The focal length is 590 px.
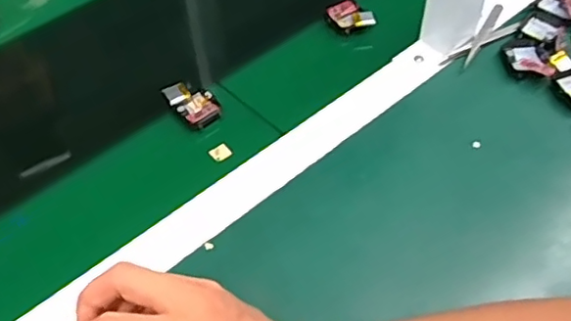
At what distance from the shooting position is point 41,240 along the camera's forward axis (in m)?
0.475

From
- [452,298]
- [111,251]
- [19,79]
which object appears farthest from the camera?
[19,79]

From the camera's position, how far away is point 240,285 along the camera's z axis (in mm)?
441

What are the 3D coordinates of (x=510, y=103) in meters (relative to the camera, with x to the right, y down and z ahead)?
(0.203, -0.051, 0.543)

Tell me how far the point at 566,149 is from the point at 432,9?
0.580 ft

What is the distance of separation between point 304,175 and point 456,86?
0.557 feet

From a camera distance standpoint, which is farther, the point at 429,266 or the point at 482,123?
the point at 482,123

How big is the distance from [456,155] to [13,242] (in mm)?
373

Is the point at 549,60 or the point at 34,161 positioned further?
the point at 34,161

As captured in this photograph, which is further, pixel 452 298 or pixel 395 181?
pixel 395 181

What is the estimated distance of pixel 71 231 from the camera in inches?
19.00

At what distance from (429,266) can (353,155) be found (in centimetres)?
11.7

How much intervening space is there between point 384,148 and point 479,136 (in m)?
0.083

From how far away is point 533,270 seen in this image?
44.7 centimetres

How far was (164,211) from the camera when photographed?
0.508 m

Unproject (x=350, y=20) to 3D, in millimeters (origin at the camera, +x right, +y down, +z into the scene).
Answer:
(66, -142, 619)

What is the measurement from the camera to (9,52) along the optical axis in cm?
98.9

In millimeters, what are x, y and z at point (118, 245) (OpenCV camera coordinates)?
(-141, 72, 493)

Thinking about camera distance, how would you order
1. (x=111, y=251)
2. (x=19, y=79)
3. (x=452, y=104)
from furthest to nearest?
(x=19, y=79) > (x=452, y=104) > (x=111, y=251)

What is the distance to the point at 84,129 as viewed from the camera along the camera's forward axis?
3.389ft

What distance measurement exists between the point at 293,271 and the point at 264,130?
0.475 ft

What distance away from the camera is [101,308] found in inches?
13.13

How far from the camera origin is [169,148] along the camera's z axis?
1.728 feet
